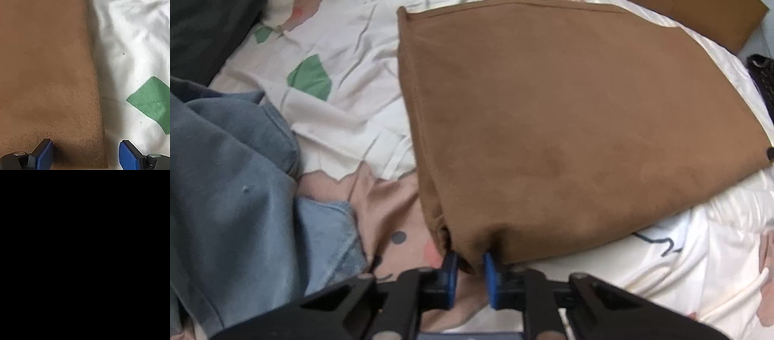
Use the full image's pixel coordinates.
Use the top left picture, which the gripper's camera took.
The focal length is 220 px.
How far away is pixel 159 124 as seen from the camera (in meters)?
0.186

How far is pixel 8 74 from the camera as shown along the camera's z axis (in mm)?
220

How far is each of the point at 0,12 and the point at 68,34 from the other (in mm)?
104

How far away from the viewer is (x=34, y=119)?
0.190 meters

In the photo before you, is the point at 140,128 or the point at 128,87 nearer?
the point at 140,128

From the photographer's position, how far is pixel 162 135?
0.594 feet

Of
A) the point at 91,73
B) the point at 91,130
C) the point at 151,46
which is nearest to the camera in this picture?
the point at 91,130

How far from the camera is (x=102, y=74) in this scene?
22.0 centimetres

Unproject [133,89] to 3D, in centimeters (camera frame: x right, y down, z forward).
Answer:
(4.5, 0.4, 20.8)

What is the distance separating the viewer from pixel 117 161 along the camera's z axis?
0.570ft

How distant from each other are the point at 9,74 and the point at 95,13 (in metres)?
0.119

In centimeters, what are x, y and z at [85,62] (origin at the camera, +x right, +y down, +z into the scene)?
(0.0, -2.0, 20.2)

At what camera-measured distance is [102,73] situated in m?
0.220

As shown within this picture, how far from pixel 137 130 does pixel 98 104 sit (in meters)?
0.040

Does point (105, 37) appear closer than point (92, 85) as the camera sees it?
No

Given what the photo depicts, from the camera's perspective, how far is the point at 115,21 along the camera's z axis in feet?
0.808

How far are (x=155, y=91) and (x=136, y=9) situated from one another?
0.355 ft

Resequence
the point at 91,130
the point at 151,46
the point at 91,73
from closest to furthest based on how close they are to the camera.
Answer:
the point at 91,130 < the point at 91,73 < the point at 151,46

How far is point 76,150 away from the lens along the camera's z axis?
0.171 meters

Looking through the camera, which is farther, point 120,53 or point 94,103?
point 120,53

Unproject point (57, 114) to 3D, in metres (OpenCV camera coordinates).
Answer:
(-0.023, 0.025, 0.188)

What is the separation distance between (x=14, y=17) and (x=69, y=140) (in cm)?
16.7

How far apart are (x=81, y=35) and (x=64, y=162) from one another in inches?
4.77
